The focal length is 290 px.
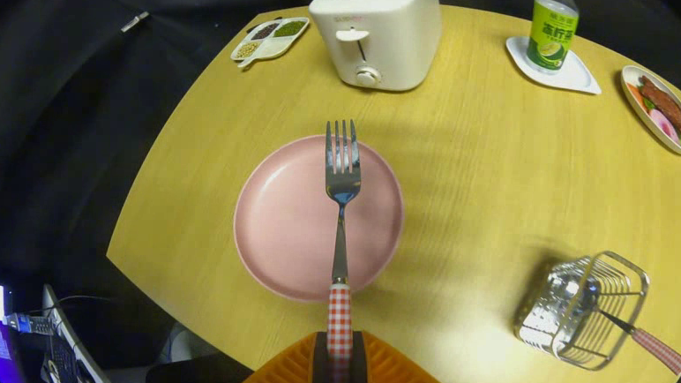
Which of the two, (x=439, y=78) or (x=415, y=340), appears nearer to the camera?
(x=415, y=340)

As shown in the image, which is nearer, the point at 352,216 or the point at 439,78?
the point at 352,216

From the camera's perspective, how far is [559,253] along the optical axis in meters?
0.23

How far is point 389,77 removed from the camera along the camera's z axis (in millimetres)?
345

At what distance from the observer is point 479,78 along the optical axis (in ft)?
1.16

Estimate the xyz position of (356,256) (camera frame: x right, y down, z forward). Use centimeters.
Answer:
(1.7, 7.6, 29.0)

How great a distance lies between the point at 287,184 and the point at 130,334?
4.038 ft

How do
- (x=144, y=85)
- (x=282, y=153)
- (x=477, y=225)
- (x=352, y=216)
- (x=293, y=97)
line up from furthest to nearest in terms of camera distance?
(x=144, y=85) → (x=293, y=97) → (x=282, y=153) → (x=352, y=216) → (x=477, y=225)

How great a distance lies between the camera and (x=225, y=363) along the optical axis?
779 mm

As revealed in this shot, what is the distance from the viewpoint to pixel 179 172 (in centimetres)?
44.5

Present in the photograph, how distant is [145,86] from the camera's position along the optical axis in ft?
2.42

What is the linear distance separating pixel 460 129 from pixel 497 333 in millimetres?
269

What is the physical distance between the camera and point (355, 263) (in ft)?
0.94

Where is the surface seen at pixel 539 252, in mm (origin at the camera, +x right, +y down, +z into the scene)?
(207, 66, 243)

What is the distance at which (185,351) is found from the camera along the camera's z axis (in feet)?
3.37

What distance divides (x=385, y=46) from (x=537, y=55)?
0.765ft

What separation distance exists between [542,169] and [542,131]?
0.214ft

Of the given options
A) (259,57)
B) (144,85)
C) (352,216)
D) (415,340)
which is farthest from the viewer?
(144,85)

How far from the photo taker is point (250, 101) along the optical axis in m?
0.47

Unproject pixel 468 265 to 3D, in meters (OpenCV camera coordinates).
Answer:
(0.130, 0.082, 0.261)

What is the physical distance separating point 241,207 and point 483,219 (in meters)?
0.28

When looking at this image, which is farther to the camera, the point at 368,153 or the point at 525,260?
the point at 368,153

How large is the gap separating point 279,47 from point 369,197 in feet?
1.37
